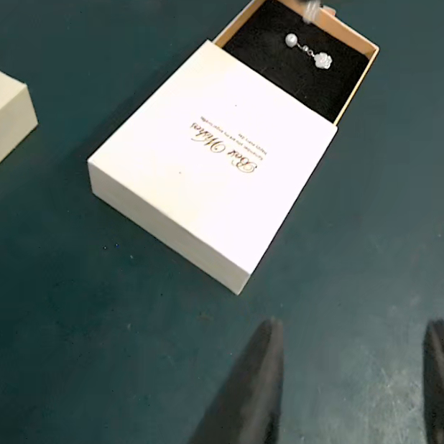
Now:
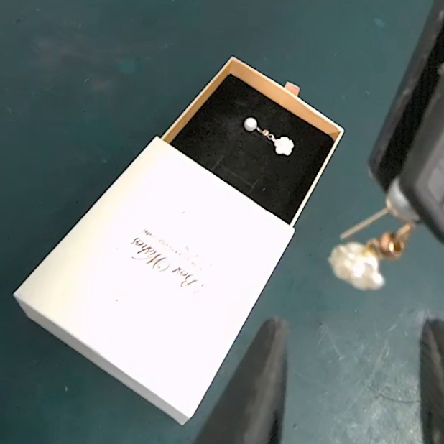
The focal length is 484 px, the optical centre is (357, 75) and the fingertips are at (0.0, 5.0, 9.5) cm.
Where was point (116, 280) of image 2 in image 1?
[178, 157]
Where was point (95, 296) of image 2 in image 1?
[160, 168]
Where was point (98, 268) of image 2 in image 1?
[160, 145]
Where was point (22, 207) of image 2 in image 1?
[84, 103]
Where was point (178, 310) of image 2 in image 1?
[235, 188]
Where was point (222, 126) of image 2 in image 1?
[264, 40]
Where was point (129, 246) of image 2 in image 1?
[188, 129]
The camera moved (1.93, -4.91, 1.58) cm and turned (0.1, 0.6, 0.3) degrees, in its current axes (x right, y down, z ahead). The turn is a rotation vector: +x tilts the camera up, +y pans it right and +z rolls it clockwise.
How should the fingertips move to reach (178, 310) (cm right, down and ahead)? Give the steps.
Same point in image 1: (235, 188)
Lens distortion: small
Corrected for the turn = (235, 188) rotated by (-0.1, -0.6, -0.3) degrees = (230, 190)
Disparity in y = 190 − 310 = -120 px
Pixels from centre = 190 − 75 = 115 px
Depth = (focal length × move down − pixels from centre × move ahead) ÷ disparity = (484 × (-4.91) − 115 × 1.58) ÷ (-120) = (-2376.44 − 181.7) ÷ (-120) = -2558.14 ÷ (-120) = 21.3 cm
Right of the camera ≈ -7.9 cm
Down from the camera ≈ 9.7 cm
From the fingertips = (right, down, depth) − fingertips = (-7.9, 9.7, 21.3) − (0.0, 5.0, 9.5) = (-7.9, 4.7, 11.8) cm
If I closed now, would that point be between the fingertips? no
